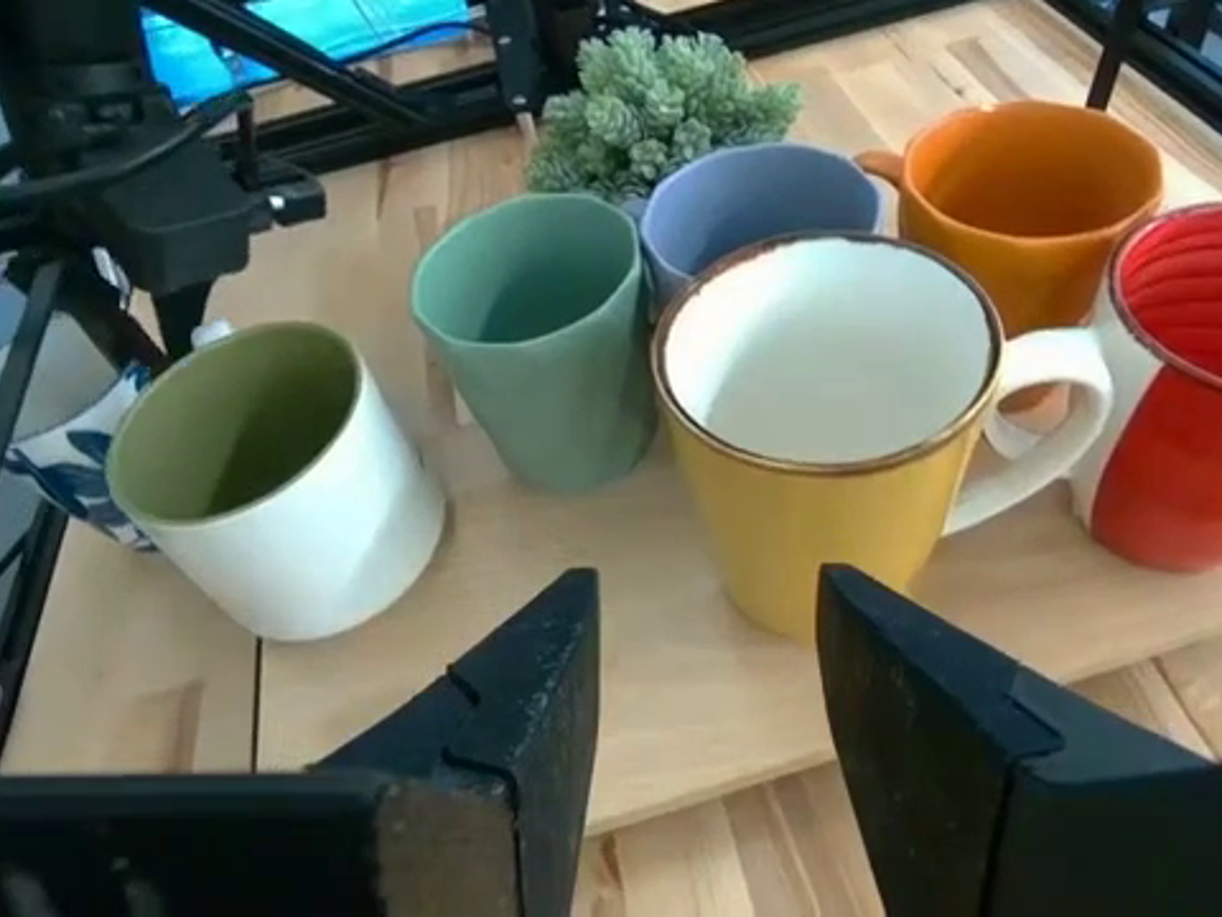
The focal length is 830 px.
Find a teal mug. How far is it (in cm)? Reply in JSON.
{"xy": [525, 296], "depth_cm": 35.0}
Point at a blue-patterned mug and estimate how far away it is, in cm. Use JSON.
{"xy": [77, 396], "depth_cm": 39.0}
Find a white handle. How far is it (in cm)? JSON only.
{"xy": [1052, 355], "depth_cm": 24.5}
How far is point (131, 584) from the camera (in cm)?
42.5
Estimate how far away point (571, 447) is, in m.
0.331
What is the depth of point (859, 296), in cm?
25.1
